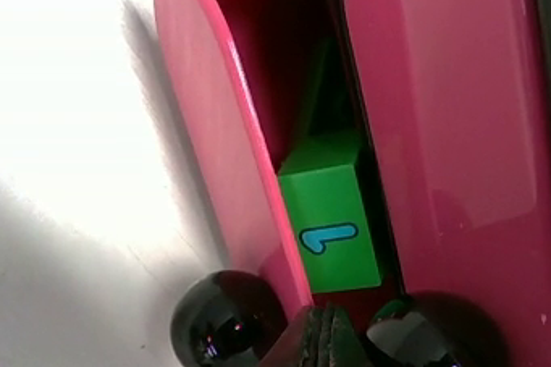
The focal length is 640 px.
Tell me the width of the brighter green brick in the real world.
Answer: about 1.8 cm
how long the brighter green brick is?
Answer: about 3.8 cm
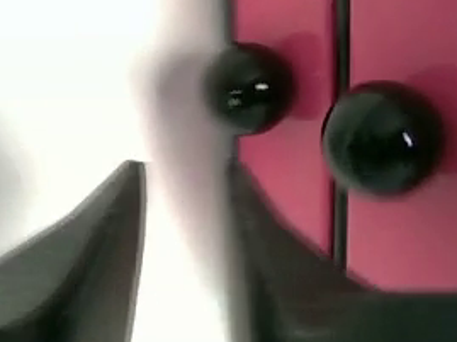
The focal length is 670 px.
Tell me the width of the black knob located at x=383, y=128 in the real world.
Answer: about 2.8 cm
